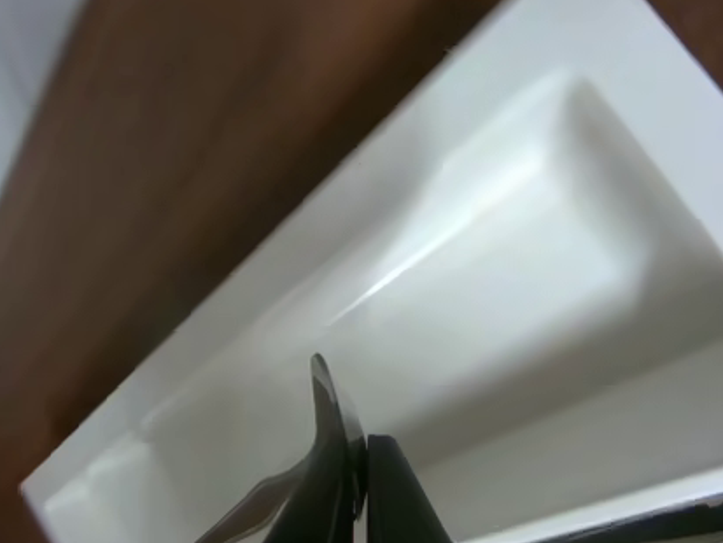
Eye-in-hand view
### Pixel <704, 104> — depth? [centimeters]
Roughly 11.3 cm from the viewpoint.

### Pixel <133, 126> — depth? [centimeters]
Roughly 28.7 cm from the viewpoint.

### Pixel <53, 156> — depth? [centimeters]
Roughly 33.5 cm from the viewpoint.

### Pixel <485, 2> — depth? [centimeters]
Roughly 17.7 cm from the viewpoint.

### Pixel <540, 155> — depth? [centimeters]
Roughly 17.9 cm from the viewpoint.

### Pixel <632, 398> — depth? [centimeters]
Roughly 18.0 cm from the viewpoint.

